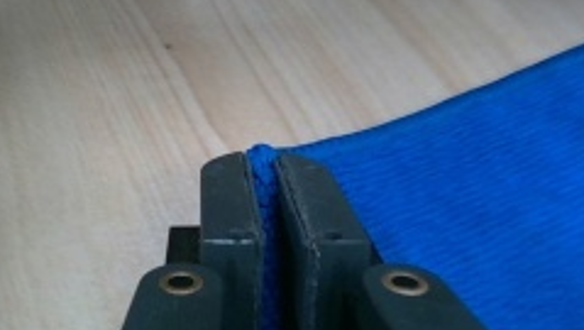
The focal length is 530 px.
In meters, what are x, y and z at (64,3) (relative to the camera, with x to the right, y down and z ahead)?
(-0.072, -0.051, 0.159)

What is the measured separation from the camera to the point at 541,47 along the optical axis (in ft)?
0.57

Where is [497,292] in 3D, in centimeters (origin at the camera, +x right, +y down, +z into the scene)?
(4.0, 2.5, 11.3)

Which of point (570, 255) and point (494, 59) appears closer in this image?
point (570, 255)

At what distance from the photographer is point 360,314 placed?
69 mm

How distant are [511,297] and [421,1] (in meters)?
0.10

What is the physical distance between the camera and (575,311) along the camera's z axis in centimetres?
11.2

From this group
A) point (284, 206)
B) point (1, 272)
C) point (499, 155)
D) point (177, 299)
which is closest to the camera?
point (177, 299)

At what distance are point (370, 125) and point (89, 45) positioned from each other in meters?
0.09

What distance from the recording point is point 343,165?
131 millimetres

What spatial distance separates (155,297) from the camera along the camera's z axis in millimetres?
65

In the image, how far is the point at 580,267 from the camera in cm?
12.1

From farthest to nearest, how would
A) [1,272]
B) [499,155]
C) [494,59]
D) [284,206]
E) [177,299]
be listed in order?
[494,59] → [499,155] → [1,272] → [284,206] → [177,299]

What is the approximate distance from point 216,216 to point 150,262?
0.05 metres

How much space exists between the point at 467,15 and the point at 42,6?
5.31 inches

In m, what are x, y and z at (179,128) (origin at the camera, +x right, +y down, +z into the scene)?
(-0.031, -0.010, 0.142)

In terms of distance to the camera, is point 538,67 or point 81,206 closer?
point 81,206

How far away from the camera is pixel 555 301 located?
0.11m

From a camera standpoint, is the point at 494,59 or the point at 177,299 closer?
the point at 177,299

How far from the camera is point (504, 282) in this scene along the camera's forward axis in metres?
0.12

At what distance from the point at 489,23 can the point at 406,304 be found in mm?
136

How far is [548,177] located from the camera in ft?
0.46

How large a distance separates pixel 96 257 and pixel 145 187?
22 millimetres
